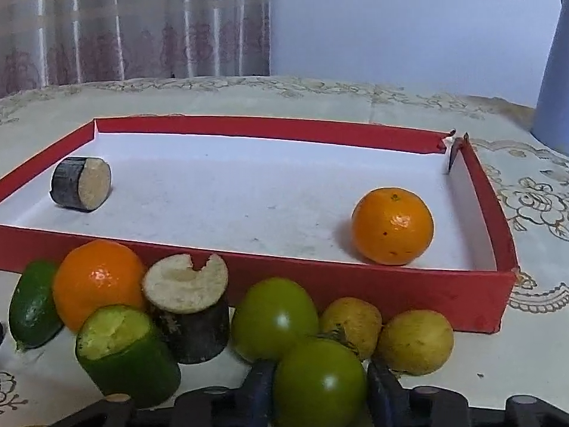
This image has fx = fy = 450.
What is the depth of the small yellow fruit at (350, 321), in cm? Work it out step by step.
True size: about 2.4 cm
Edge pixels: (328, 305), (378, 340)
Apparent size = sqrt((378 - 328)^2 + (340 - 305)^2) = 61 px
Distance = focal length * true size / apparent size = 450 * 2.4 / 61 = 17.7 cm
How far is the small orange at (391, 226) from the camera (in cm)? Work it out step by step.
True size: about 4.2 cm
Edge pixels: (352, 226), (433, 226)
Apparent size = 433 - 352 = 81 px
Distance = focal length * true size / apparent size = 450 * 4.2 / 81 = 23.3 cm
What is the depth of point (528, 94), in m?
0.979
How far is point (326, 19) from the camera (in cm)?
114.8
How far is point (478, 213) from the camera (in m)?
0.259
